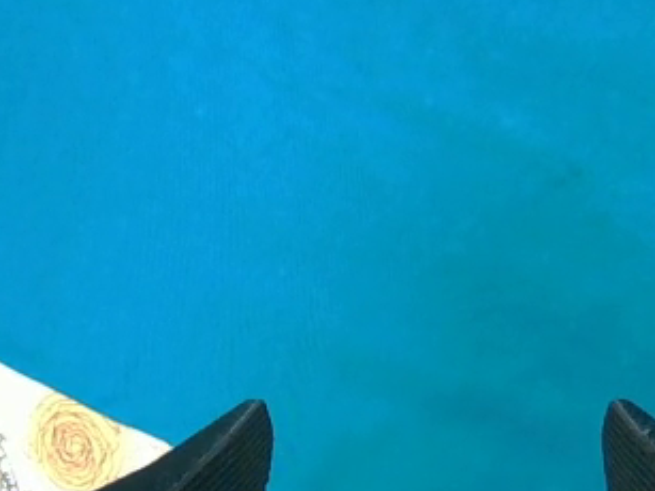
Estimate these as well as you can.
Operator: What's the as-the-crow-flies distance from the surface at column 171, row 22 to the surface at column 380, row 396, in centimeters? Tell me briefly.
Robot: Roughly 12.5 cm in a straight line.
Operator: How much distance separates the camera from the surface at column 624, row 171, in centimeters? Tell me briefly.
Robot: 21.0 cm or so.
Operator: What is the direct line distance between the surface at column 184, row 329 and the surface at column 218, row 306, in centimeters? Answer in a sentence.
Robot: The distance is about 1.4 cm.
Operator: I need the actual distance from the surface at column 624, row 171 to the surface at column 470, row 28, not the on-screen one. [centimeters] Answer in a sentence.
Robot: I'd say 5.6 cm.
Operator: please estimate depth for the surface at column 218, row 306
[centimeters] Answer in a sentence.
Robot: The surface at column 218, row 306 sits about 25.6 cm away.
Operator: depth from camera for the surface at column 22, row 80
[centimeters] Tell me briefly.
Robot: Close to 28.0 cm.
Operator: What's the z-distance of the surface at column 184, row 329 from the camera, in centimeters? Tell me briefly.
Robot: Close to 26.1 cm.
